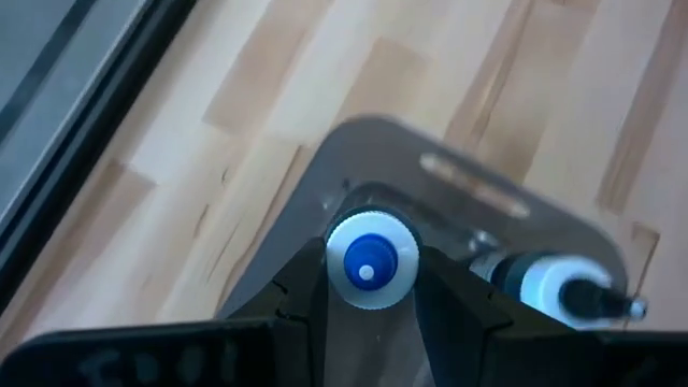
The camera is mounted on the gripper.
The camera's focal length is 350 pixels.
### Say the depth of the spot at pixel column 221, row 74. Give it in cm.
I'd estimate 25.5 centimetres.

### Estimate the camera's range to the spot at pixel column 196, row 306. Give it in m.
0.225 metres, roughly.

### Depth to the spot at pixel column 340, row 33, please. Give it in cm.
Maybe 25.5 centimetres.

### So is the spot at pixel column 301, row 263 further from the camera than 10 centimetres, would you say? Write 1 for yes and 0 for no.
0

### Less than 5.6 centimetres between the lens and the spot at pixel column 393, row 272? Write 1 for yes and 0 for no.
0

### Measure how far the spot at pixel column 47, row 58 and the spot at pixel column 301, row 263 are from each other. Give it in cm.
Roughly 30.9 centimetres in a straight line.

